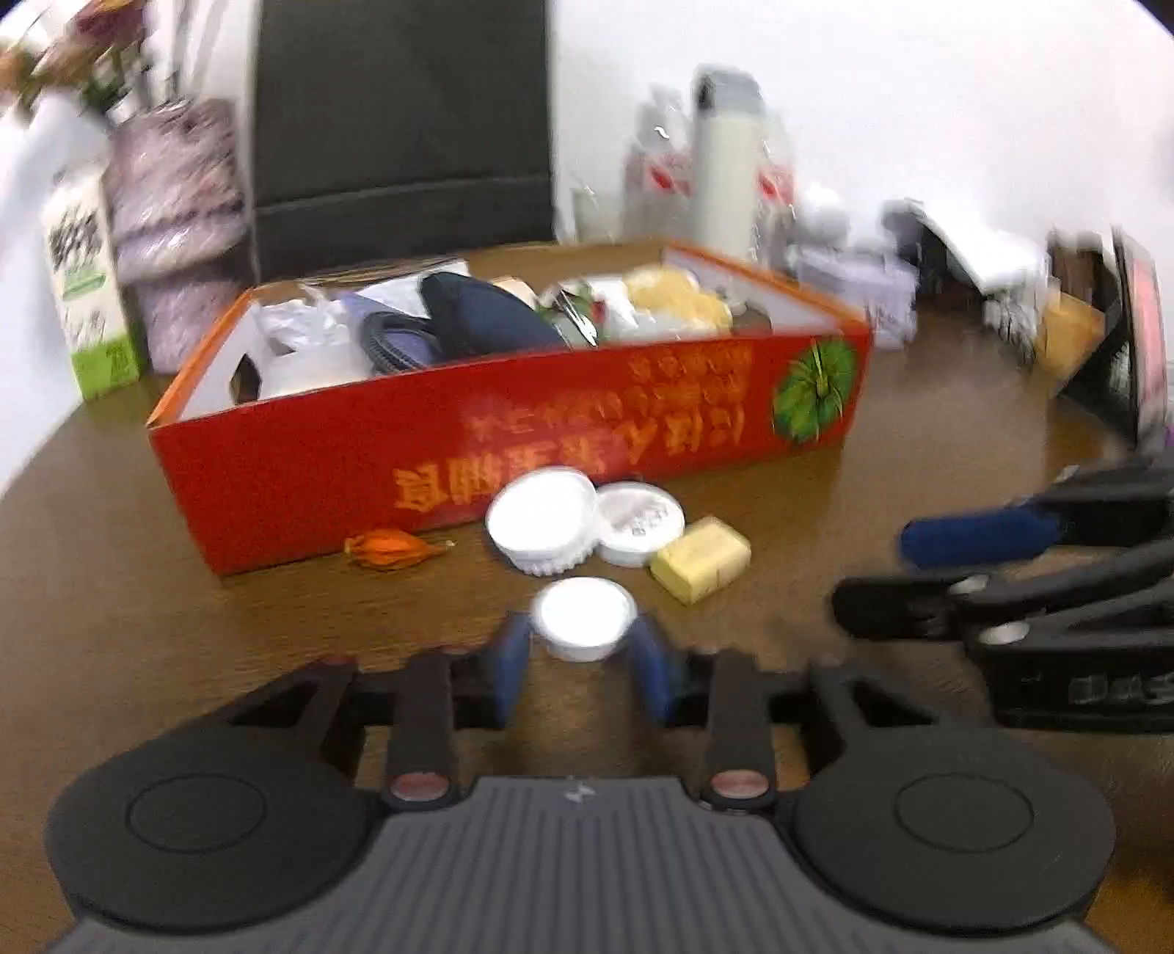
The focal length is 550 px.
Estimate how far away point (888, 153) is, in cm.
55.5
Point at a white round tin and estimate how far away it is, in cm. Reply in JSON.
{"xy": [638, 519], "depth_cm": 20.8}
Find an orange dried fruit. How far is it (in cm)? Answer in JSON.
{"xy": [392, 549], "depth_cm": 19.0}
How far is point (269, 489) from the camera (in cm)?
17.3
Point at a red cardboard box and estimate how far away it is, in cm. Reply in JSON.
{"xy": [557, 434], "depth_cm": 20.7}
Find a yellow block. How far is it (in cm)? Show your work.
Location: (700, 559)
Edges: (681, 535), (723, 587)
Apparent size = √((723 − 681)² + (587 − 535)²) = 67 px
Real size ≈ 2.4 cm
Depth = focal length × real size / apparent size = 550 × 2.4 / 67 = 19.7 cm
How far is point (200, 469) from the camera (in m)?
0.16
